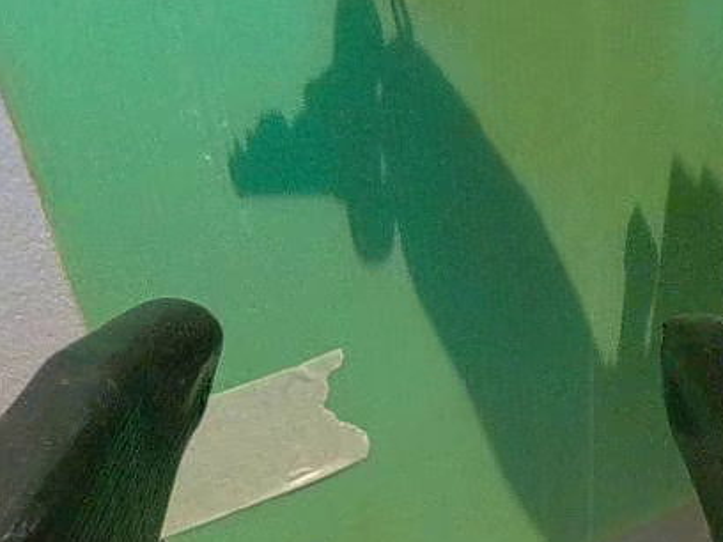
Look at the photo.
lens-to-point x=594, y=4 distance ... 221 millimetres
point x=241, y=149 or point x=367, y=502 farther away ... point x=367, y=502
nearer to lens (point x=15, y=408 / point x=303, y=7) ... point x=15, y=408
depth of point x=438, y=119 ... 216 millimetres
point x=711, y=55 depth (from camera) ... 244 millimetres
